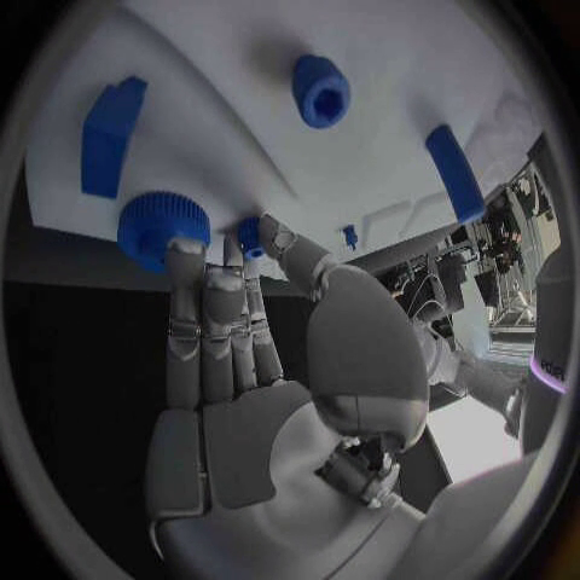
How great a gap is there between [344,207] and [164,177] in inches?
5.15

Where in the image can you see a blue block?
[110,134]

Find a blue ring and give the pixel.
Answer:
[322, 91]

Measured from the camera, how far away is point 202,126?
4.6 cm

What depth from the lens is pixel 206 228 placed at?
0.095 meters

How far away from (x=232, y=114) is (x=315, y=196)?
0.214 ft

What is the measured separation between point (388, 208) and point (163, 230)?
7.39 inches

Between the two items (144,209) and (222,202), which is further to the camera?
(222,202)

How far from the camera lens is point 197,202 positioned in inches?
3.31

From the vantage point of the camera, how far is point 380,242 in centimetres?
23.3

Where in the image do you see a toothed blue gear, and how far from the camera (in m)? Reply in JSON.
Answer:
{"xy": [163, 225], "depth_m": 0.070}

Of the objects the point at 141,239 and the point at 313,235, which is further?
the point at 313,235

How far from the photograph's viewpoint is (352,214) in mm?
144

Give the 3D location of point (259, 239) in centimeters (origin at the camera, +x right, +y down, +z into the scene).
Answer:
(-1.8, -2.7, 10.8)

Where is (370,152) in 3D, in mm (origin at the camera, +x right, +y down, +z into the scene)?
(45, -58, 67)

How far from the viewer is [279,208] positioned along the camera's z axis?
11.3cm

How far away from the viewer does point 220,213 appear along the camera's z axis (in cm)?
10.0

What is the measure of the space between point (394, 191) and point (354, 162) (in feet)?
0.213

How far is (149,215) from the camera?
64mm

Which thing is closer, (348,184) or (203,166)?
(203,166)
